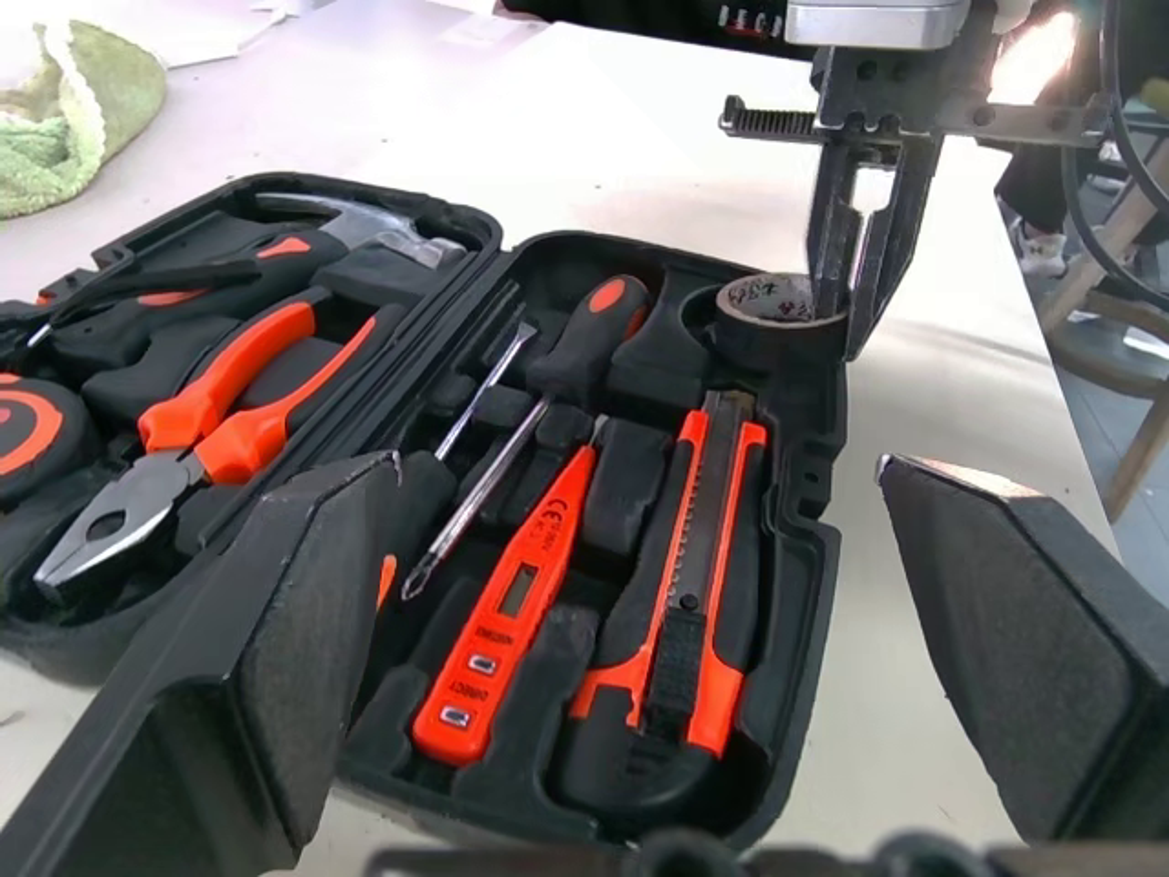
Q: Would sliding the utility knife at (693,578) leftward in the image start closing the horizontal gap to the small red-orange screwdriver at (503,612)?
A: yes
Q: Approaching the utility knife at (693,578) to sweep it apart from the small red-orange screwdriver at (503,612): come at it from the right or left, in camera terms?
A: left
